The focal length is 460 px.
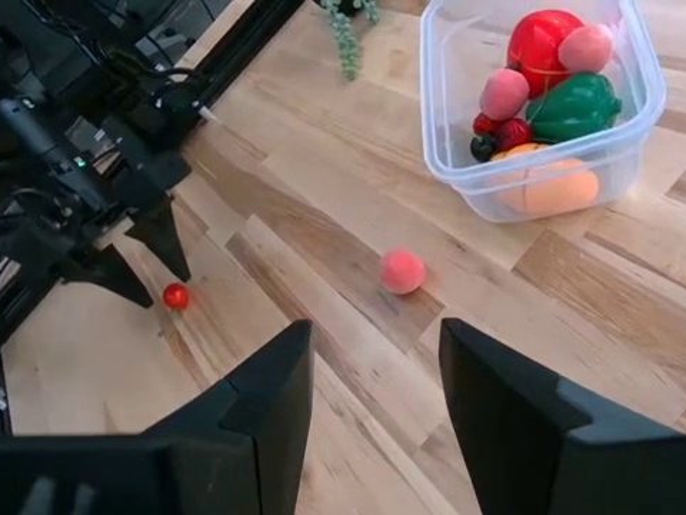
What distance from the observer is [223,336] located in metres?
0.415

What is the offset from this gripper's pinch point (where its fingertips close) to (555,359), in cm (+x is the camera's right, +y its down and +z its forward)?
(11.4, 4.1, 16.3)

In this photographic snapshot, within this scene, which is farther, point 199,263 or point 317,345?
point 199,263

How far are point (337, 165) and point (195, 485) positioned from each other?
41.9 cm

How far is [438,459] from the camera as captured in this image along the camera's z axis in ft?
0.914

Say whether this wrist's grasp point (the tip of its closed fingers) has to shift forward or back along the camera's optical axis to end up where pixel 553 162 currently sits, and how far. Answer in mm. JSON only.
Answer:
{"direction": "forward", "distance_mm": 131}

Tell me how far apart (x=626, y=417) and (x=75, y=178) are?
0.398m

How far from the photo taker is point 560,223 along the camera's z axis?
308 mm

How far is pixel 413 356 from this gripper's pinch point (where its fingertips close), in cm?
21.6

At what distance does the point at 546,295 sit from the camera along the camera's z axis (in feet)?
0.957

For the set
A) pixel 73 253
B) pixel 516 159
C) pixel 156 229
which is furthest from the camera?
pixel 156 229

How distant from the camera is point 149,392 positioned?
0.430 metres

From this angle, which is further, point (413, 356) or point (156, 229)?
point (156, 229)

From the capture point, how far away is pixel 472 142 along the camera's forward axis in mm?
345

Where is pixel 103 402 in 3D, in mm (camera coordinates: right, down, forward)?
(-237, 143, 456)

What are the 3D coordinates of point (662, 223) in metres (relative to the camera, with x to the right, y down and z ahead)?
(0.190, -0.020, 0.277)

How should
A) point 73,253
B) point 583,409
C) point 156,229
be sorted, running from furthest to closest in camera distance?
1. point 156,229
2. point 73,253
3. point 583,409

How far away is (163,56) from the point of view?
10.025ft

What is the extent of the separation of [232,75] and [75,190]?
1.100 ft

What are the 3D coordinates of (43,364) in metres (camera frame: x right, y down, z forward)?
(-0.354, 0.126, 0.545)

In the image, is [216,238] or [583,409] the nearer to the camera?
[583,409]

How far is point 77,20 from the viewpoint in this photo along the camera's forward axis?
0.496 metres

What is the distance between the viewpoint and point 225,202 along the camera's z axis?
1.669ft

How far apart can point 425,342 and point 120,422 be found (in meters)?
0.302

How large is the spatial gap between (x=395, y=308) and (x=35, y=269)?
11.29 inches

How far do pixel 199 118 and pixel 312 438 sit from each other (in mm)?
464

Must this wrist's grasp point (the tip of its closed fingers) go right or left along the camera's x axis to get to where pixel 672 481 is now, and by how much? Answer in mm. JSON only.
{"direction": "right", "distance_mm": 20}
